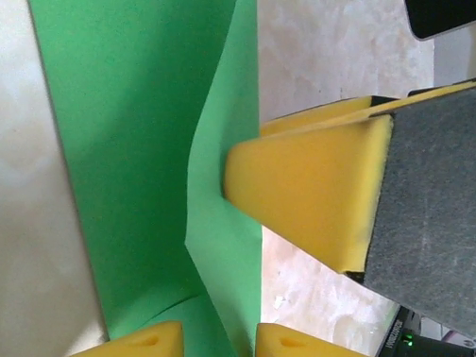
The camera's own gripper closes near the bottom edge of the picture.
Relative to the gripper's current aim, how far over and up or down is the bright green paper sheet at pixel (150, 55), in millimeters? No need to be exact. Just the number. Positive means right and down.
(-20, -64)
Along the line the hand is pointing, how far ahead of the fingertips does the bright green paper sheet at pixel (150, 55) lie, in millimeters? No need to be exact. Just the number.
45
